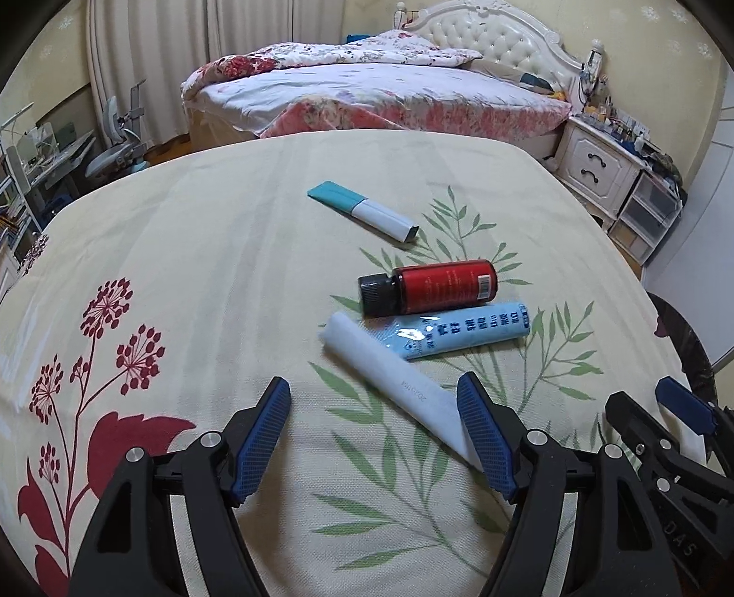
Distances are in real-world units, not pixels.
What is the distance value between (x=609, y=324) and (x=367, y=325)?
164mm

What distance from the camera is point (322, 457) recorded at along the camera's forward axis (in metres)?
0.102

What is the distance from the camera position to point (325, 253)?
0.173m

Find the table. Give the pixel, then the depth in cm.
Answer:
[181,255], 17.3 cm

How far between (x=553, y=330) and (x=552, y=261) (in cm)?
6.4

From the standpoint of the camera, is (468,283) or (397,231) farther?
(397,231)

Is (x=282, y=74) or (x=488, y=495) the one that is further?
(x=282, y=74)

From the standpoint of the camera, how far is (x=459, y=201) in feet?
0.708

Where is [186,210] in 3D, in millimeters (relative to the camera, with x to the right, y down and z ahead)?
(-158, -78, 208)

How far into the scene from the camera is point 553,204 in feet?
0.756

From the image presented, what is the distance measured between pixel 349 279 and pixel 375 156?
16.6cm

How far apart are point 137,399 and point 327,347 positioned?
0.108 m

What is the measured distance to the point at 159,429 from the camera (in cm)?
10.0

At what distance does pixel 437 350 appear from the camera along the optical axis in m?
0.130

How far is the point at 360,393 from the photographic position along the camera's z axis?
0.393 ft

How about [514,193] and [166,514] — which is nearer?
[166,514]

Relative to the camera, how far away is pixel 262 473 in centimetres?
7.5

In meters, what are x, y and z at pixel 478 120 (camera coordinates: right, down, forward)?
(0.347, -0.566, 0.737)
